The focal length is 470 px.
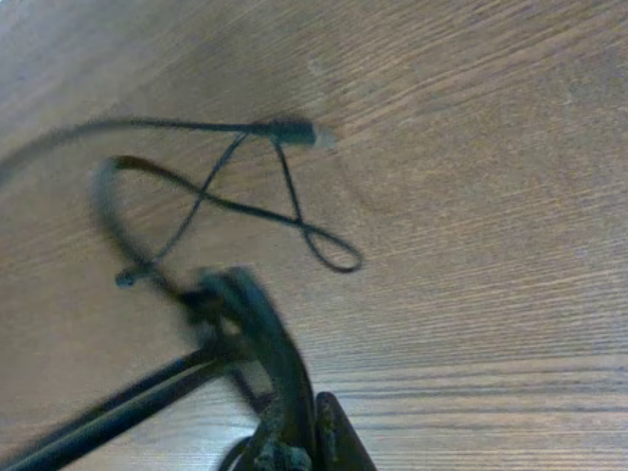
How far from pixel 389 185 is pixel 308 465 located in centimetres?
21.3

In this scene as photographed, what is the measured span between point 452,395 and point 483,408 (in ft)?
0.055

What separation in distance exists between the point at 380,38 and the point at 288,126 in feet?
0.246

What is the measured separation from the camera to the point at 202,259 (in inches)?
13.43

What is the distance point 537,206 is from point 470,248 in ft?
0.127

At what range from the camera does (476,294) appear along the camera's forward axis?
0.247 meters

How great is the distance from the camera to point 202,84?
326 millimetres

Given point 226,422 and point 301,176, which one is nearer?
point 301,176

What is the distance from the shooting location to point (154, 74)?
348 millimetres

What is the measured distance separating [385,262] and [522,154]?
0.092 metres

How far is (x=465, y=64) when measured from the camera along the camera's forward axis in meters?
0.239

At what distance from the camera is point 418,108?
253 mm

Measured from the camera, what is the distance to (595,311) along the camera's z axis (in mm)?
220

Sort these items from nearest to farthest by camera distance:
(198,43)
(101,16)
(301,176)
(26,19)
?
(301,176) < (198,43) < (101,16) < (26,19)

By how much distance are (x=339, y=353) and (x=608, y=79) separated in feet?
0.664

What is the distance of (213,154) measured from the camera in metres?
0.326

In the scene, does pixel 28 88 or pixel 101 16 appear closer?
pixel 101 16

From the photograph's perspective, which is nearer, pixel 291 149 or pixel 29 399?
pixel 291 149

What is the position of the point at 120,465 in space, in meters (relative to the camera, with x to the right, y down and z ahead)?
(-0.175, 0.208, 0.415)

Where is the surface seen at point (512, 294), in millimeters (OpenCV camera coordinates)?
(101, 30, 238)

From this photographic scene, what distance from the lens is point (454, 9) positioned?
0.239 m

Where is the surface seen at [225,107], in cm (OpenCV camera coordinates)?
(-6.0, -8.7, 31.8)

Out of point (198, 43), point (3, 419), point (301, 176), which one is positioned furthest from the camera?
point (3, 419)
